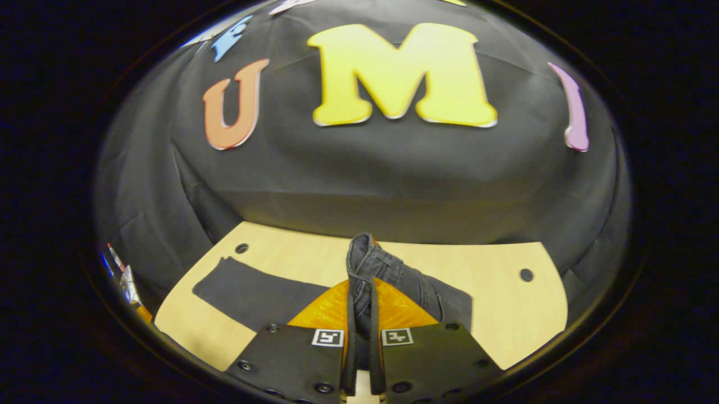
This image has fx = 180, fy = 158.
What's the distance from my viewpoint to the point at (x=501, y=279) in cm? around 28.4 centimetres
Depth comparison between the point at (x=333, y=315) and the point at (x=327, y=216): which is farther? the point at (x=327, y=216)
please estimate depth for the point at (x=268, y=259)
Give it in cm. around 38.6 centimetres
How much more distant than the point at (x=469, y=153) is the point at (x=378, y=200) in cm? around 10.3 centimetres
